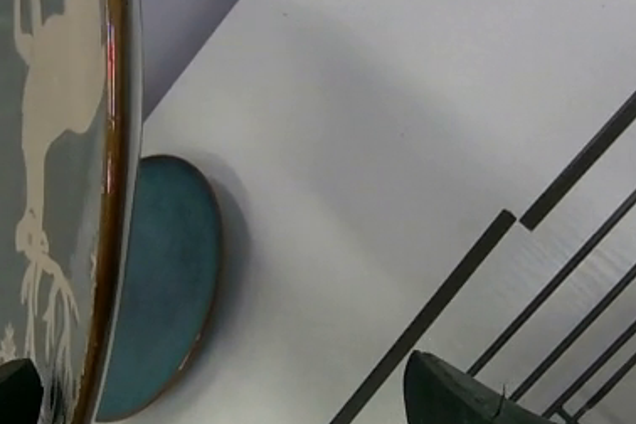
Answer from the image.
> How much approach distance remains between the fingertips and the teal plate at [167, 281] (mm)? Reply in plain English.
About 243mm along the axis.
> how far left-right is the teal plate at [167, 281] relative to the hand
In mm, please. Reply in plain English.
53mm left, roughly.
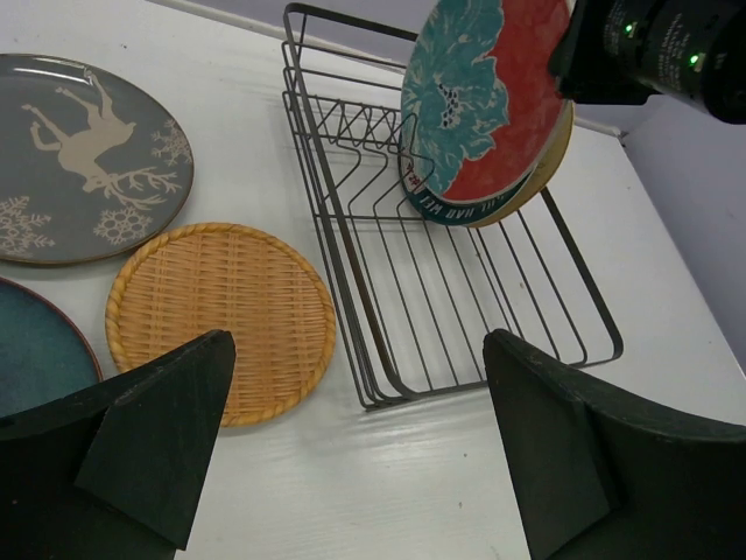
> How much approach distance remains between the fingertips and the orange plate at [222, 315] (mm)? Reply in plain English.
About 136mm along the axis.
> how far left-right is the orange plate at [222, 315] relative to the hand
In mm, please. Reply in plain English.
121mm left, roughly.
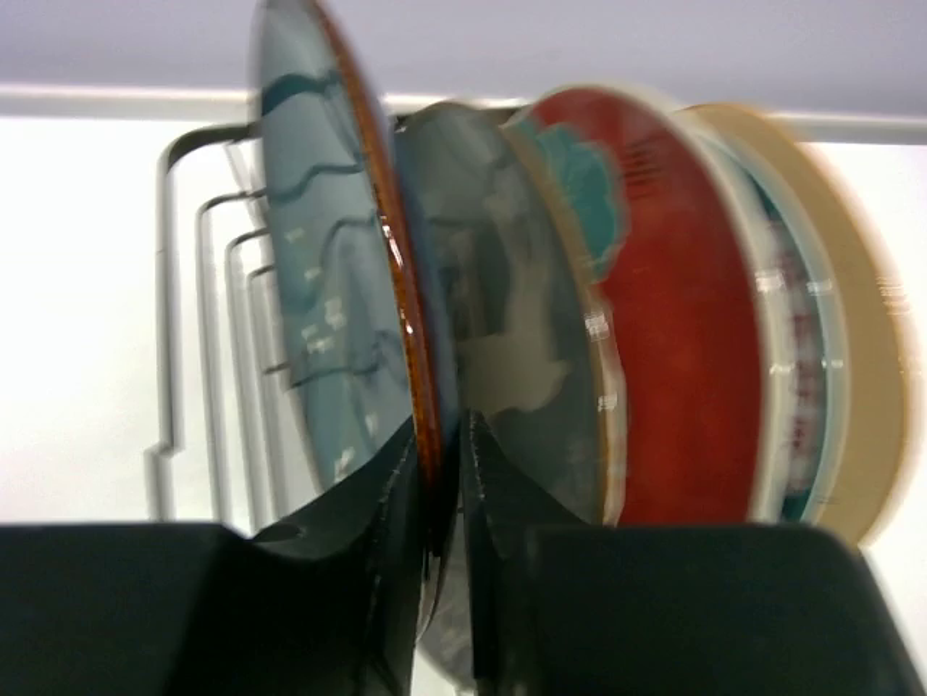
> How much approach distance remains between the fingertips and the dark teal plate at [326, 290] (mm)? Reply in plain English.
About 72mm along the axis.
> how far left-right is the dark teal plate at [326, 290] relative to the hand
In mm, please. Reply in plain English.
46mm left, roughly.
